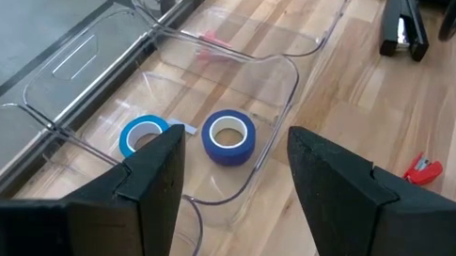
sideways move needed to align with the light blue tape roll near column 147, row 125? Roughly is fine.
The arm's lateral step to align the jaws with the light blue tape roll near column 147, row 125 is 9 centimetres left.
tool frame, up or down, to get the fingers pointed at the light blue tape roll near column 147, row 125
To aim directly at the light blue tape roll near column 147, row 125, the end effector must shift, in its own frame, down.
